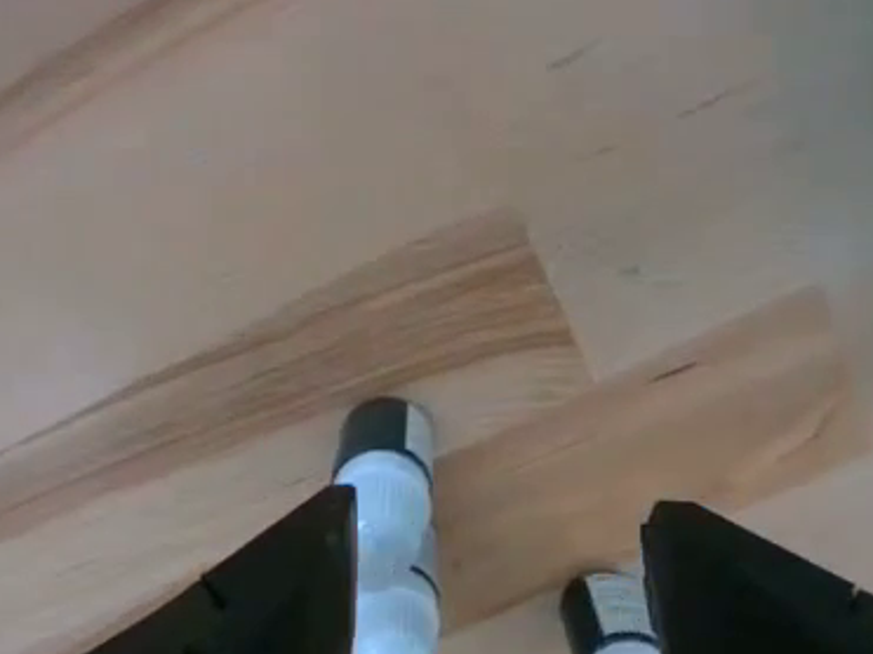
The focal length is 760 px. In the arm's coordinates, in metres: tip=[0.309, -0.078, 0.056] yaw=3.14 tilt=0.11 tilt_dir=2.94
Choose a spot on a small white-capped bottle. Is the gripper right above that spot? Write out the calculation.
Small white-capped bottle: pixel (382, 464)
Going straight down, the gripper lands at: (462, 393)
Offset right in the image ≈ -0.017 m
Offset up in the image ≈ -0.002 m
Image right, in the arm's axes = (cos(yaw), sin(yaw)) = (cos(3.14), sin(3.14)) = (-1.000, 0.002)
Image up, in the arm's axes = (-sin(yaw), cos(yaw)) = (-0.002, -1.000)
Move = offset right × image right + offset up × image up = -0.017 × (-1.000, 0.002) + (-0.002) × (-0.002, -1.000) = (0.017, 0.002) m
Goal = tip + move = (0.309, -0.078) + (0.017, 0.002) = (0.326, -0.076) m
Length of the move = √(0.017² + 0.002²) = 0.017 m
Lined up (within 0.02 m)? 0.017 < 0.02, so yes
